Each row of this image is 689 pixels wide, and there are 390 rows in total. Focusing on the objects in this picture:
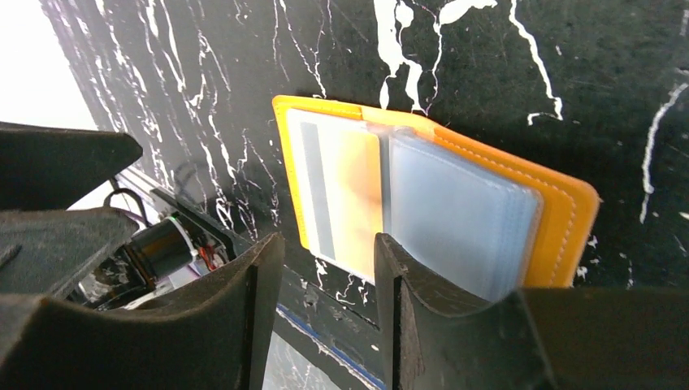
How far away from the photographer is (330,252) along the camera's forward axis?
0.695 ft

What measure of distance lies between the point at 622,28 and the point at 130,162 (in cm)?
22.1

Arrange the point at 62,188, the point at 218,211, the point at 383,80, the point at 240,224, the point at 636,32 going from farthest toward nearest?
the point at 218,211 > the point at 240,224 > the point at 62,188 > the point at 383,80 > the point at 636,32

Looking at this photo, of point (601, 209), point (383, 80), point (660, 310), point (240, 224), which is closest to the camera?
point (660, 310)

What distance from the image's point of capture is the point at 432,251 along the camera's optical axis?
135mm

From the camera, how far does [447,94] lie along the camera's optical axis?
5.09 inches

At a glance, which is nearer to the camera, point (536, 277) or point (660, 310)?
point (660, 310)

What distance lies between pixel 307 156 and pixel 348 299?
0.113 meters

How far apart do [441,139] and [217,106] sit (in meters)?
0.186

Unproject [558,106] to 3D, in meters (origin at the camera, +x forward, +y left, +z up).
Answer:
(0.106, -0.065, 0.028)

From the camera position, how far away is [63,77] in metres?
0.526

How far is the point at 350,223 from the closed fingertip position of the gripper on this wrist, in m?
0.038

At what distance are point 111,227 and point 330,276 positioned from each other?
0.147m

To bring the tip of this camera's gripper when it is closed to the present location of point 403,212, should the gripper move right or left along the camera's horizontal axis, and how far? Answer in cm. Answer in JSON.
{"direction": "right", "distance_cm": 3.2}

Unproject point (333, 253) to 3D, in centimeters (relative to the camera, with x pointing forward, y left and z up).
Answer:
(21.1, 0.7, -3.3)

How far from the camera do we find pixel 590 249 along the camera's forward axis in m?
0.119

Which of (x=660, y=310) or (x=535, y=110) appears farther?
(x=535, y=110)

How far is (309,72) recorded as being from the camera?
173 millimetres

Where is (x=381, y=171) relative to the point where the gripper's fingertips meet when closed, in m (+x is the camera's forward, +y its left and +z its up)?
(0.004, -0.024, 0.030)

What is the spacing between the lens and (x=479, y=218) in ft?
0.360

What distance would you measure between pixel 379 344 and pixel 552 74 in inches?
8.13

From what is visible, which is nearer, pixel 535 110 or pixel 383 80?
pixel 535 110

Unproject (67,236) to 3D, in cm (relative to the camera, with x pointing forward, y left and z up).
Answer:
(12.6, 10.0, -1.4)

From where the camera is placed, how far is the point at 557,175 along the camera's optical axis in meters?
0.091

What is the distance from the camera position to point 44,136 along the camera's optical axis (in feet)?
0.566

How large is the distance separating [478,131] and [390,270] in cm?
6.2

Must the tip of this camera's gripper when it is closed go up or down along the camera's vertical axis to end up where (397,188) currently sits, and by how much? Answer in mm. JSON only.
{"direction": "up", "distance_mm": 22}
